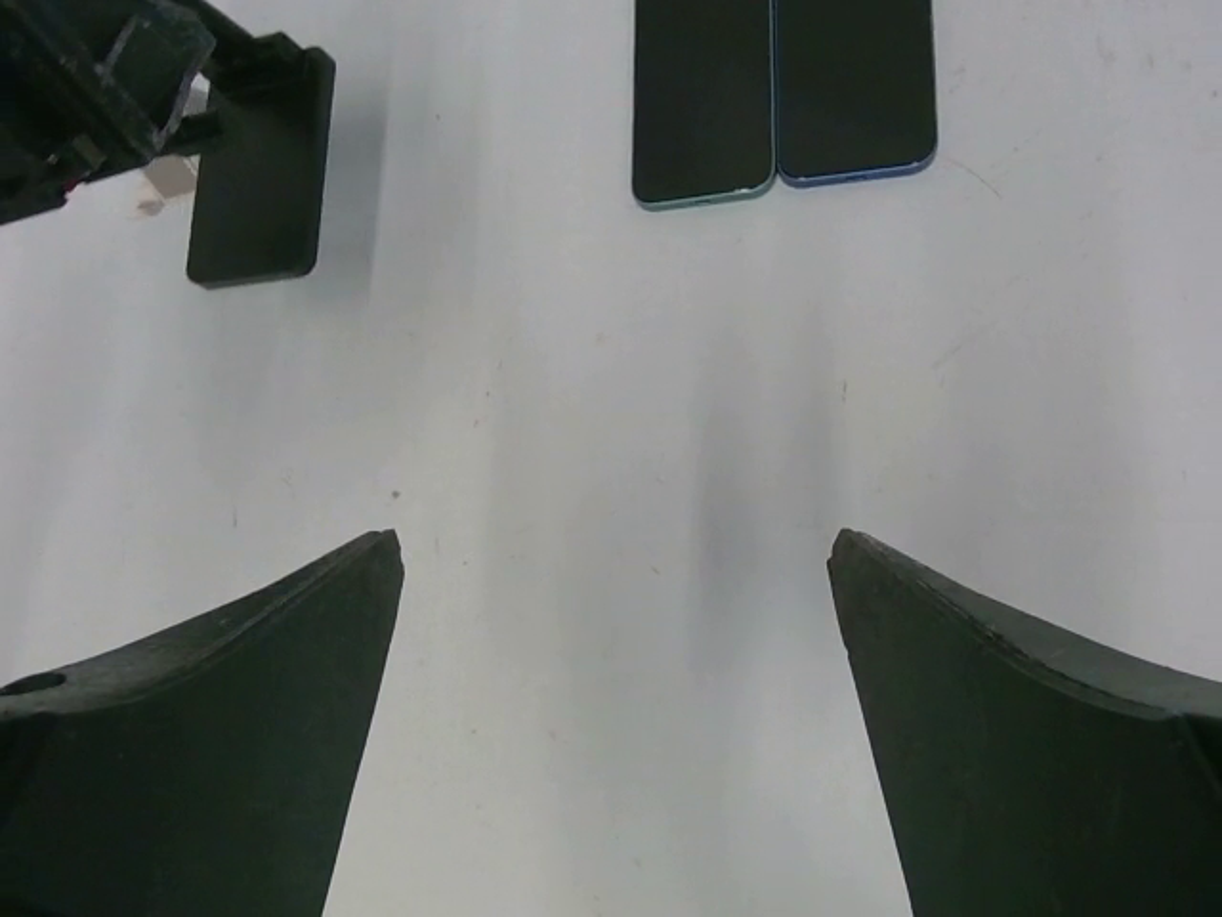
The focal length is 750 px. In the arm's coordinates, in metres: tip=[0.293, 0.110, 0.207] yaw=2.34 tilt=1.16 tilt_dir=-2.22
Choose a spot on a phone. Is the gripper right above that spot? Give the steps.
Phone: pixel (701, 94)
Spot straight below the gripper: (759, 604)
Gap right in the picture ≈ -0.012 m
Gap up in the picture ≈ 0.245 m
Picture right, in the arm's axes = (cos(yaw), sin(yaw)) = (cos(2.34), sin(2.34)) = (-0.696, 0.718)
Picture up, in the arm's axes = (-sin(yaw), cos(yaw)) = (-0.718, -0.696)
Move = gap right * picture right + gap up * picture up = -0.012 * (-0.696, 0.718) + 0.245 * (-0.718, -0.696) = (-0.168, -0.179) m
New position = tip + move = (0.293, 0.110) + (-0.168, -0.179) = (0.125, -0.069) m
Length of the move = sqrt((-0.168)^2 + (-0.179)^2) = 0.245 m
Lined up (within 0.02 m)? 0.245 >= 0.02, so no
